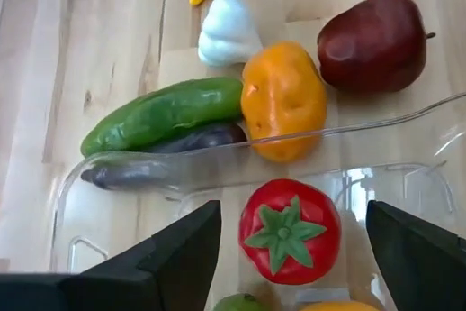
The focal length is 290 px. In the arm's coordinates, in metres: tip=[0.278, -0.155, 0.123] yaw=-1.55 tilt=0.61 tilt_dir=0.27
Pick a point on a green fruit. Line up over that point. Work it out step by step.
Green fruit: pixel (240, 306)
Where the gripper would land: (305, 219)
Gap right in the image ≈ -0.048 m
Gap up in the image ≈ -0.056 m
Image right, in the arm's axes = (cos(yaw), sin(yaw)) = (cos(-1.55), sin(-1.55)) = (0.021, -1.000)
Image up, in the arm's axes = (-sin(yaw), cos(yaw)) = (1.000, 0.021)
Move = gap right × image right + gap up × image up = -0.048 × (0.021, -1.000) + (-0.056) × (1.000, 0.021) = (-0.057, 0.047) m
New position = tip + move = (0.278, -0.155) + (-0.057, 0.047) = (0.221, -0.108) m
Distance to move = √((-0.057)² + 0.047²) = 0.074 m
Lined up to begin with (within 0.02 m)? 0.074 ≥ 0.02, so no
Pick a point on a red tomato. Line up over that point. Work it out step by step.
Red tomato: pixel (288, 232)
Where the gripper would land: (305, 219)
Gap right in the image ≈ -0.011 m
Gap up in the image ≈ -0.007 m
Image right, in the arm's axes = (cos(yaw), sin(yaw)) = (cos(-1.55), sin(-1.55)) = (0.021, -1.000)
Image up, in the arm's axes = (-sin(yaw), cos(yaw)) = (1.000, 0.021)
Move = gap right × image right + gap up × image up = -0.011 × (0.021, -1.000) + (-0.007) × (1.000, 0.021) = (-0.007, 0.011) m
New position = tip + move = (0.278, -0.155) + (-0.007, 0.011) = (0.271, -0.144) m
Distance to move = √((-0.007)² + 0.011²) = 0.013 m
Lined up to begin with (within 0.02 m)? 0.013 < 0.02, so yes
